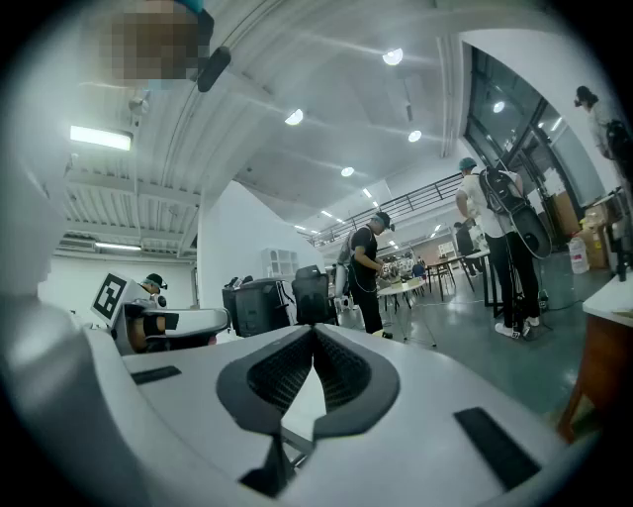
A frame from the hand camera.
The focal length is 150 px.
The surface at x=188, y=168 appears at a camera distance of 154.5 centimeters.
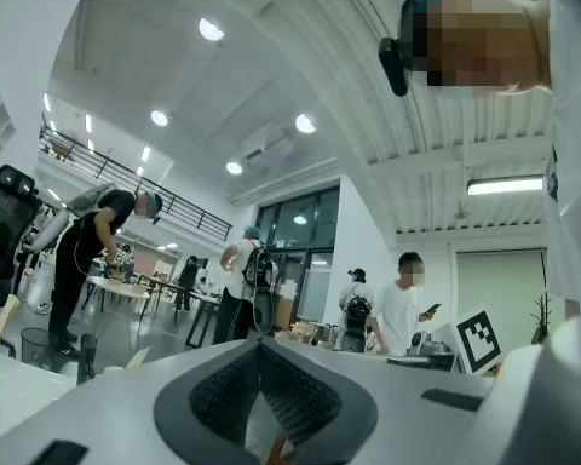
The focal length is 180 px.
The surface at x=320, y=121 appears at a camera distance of 150.5 centimeters.
